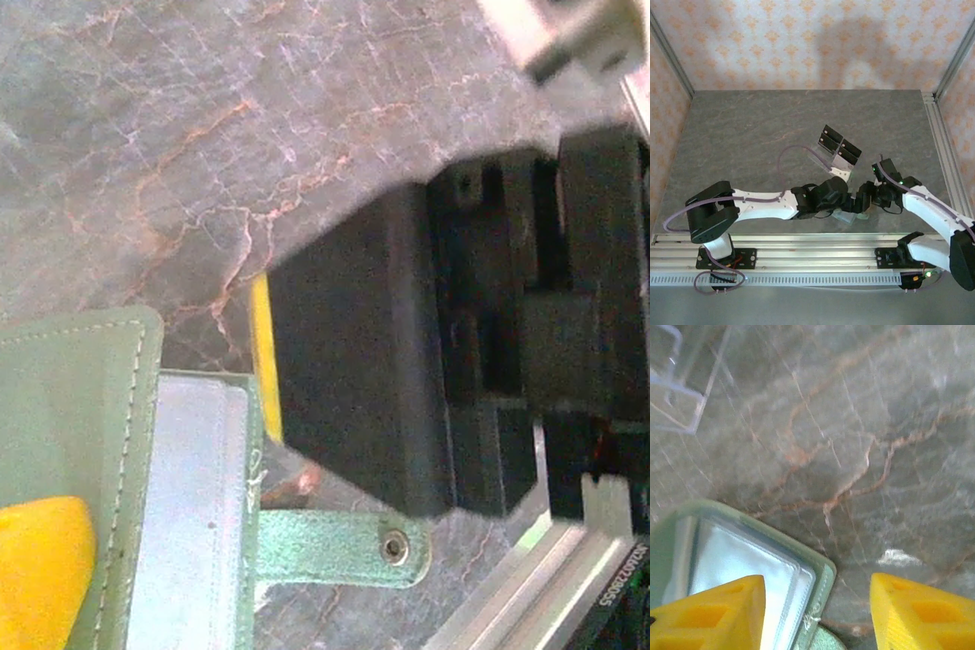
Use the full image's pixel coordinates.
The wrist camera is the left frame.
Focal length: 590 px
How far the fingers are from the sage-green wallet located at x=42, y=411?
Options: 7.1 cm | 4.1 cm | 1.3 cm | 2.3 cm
7.1 cm
